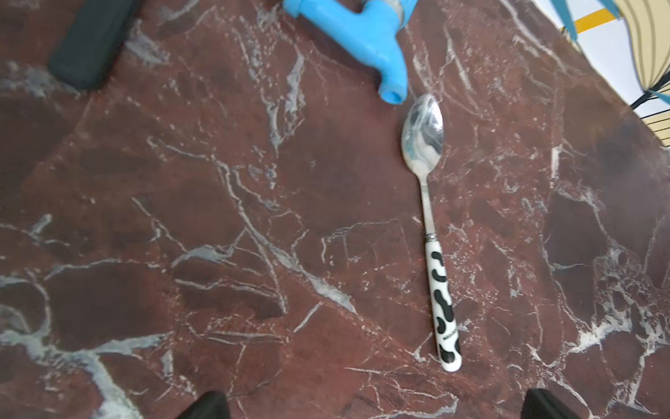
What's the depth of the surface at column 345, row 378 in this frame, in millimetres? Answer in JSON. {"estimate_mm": 183}
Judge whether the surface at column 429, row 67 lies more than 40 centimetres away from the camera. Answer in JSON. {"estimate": false}
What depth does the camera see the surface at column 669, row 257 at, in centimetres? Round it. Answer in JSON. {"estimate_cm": 34}
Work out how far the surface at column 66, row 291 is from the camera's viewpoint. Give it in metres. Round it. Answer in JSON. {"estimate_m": 0.15}
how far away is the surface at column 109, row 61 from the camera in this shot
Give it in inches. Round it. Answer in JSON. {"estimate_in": 7}
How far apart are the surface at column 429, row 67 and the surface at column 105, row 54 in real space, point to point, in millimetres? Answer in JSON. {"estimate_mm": 213}
